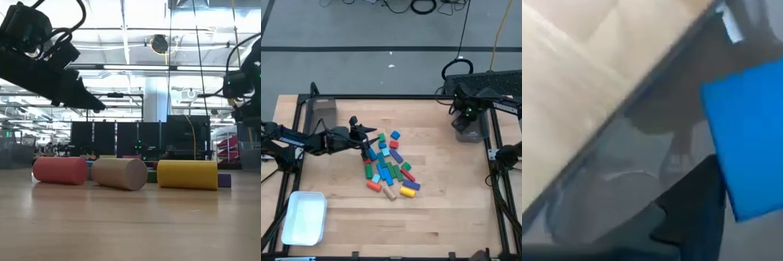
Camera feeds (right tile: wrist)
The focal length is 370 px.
How much distance lies between the blue block at (775, 136) and the spot at (560, 111), point to point? (in millimetres) 89
How much distance lies between the spot at (579, 136) and the spot at (570, 68), point to point? (in millimetres) 26
How much distance lies between the spot at (774, 225) and the spot at (634, 82), point to point? (in millimetres) 87
How much distance lies between the spot at (554, 26) and the spot at (703, 126), point to point? (in millimetres) 64
